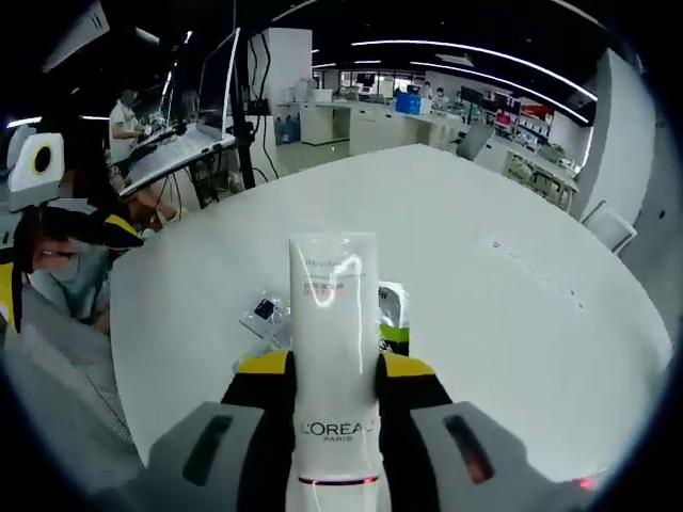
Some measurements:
**Question:** Can you tell if point x=383, y=147 is closer to the camera than the big white round table @ x=512, y=320? Yes or no?
**Answer:** No

**Question:** is point x=415, y=101 closer than 1000 millimeters to the camera
Yes or no?
**Answer:** No

**Question:** Order point x=261, y=365 and point x=177, y=262 by distance to the camera: which is closest?
**Answer:** Point x=261, y=365

**Question:** Which is further into the scene, point x=284, y=100 or point x=218, y=226?
**Answer:** Point x=284, y=100

**Question:** Need depth of point x=328, y=110 from the camera. [millimeters] No need to be exact.
**Answer:** Around 3014 millimeters

